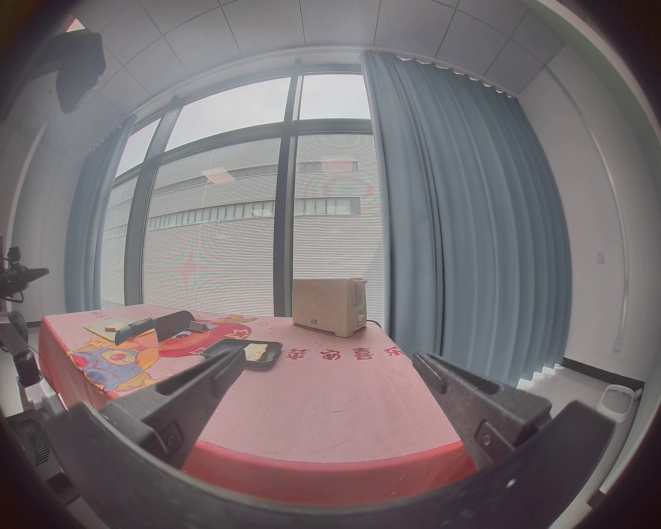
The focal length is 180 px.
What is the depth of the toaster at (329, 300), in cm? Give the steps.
True span ≈ 15.2 cm
Endpoints: (329, 278), (329, 331)
Span in the image = 331 - 278 = 53 px
Distance = focal length * true span / span in the image = 180 * 15.2 / 53 = 51.6 cm
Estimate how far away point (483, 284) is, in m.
0.840
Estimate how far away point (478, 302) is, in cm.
83.1
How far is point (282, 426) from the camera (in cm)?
15.5
